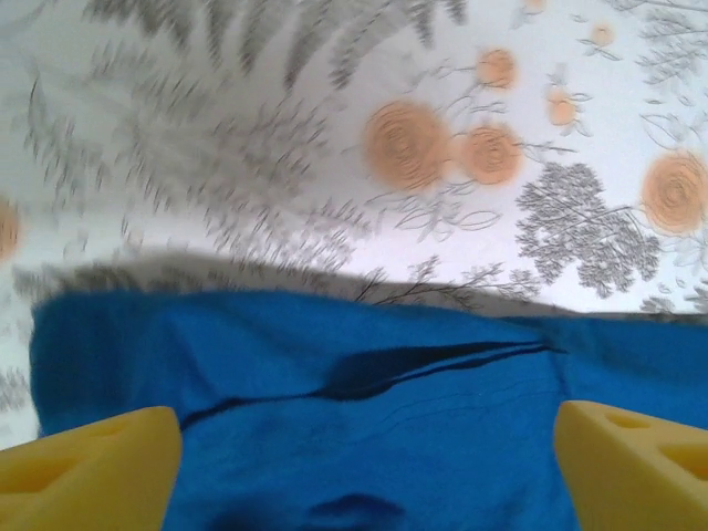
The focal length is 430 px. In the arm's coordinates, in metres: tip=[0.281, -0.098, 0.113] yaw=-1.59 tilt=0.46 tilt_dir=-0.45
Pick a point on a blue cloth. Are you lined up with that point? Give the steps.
Blue cloth: pixel (333, 415)
Where the gripper would land: (323, 345)
Offset right in the image ≈ 0.004 m
Offset up in the image ≈ -0.027 m
Image right, in the arm's axes = (cos(yaw), sin(yaw)) = (cos(-1.59), sin(-1.59)) = (-0.019, -1.000)
Image up, in the arm's axes = (-sin(yaw), cos(yaw)) = (1.000, -0.019)
Move = offset right × image right + offset up × image up = 0.004 × (-0.019, -1.000) + (-0.027) × (1.000, -0.019) = (-0.027, -0.003) m
Target = tip + move = (0.281, -0.098) + (-0.027, -0.003) = (0.254, -0.101) m
Distance to move = √((-0.027)² + (-0.003)²) = 0.027 m
Lined up (within 0.02 m)? 0.027 ≥ 0.02, so no
